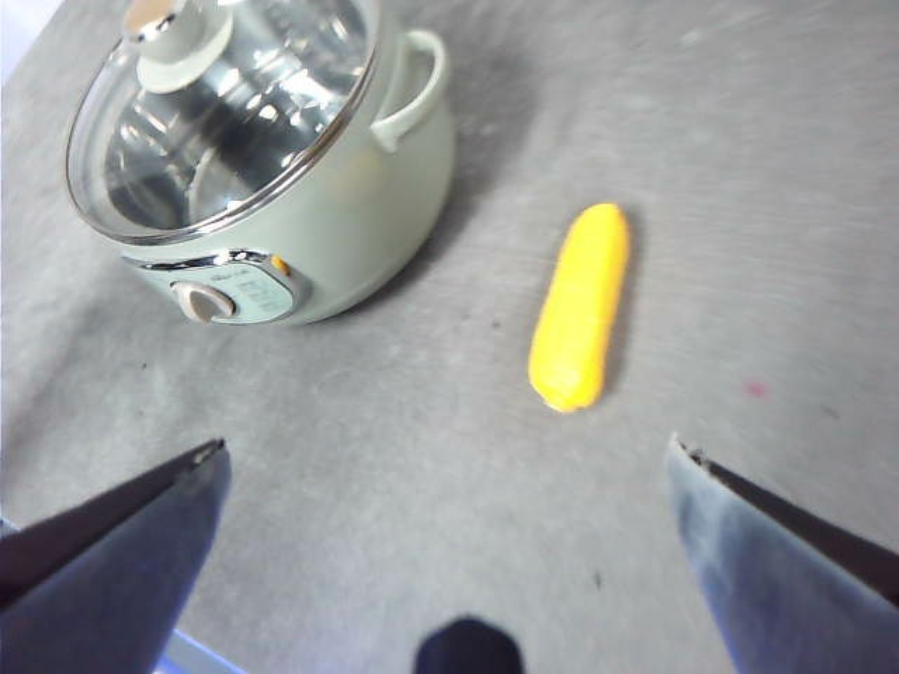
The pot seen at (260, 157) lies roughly 44.7 cm from the fingertips.
